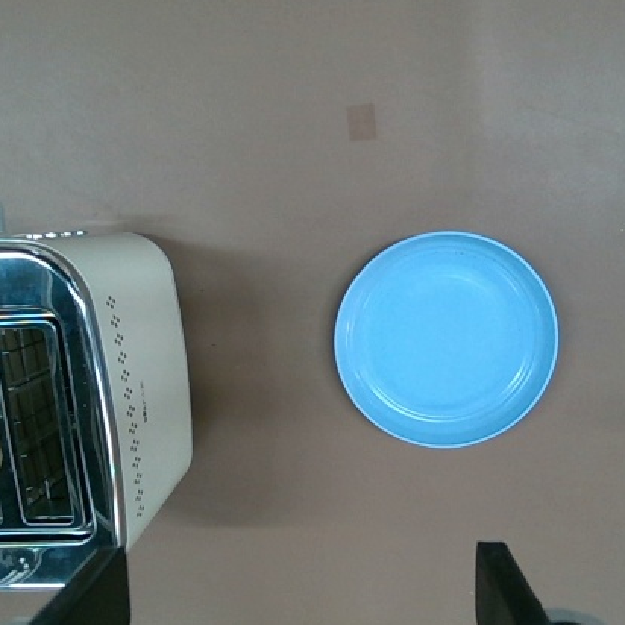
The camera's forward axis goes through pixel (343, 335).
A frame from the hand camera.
what's the x/y/z offset of the toaster from the fingertips in inches? camera axes: x right, y up, z backward
[-6.5, 3.0, -8.1]
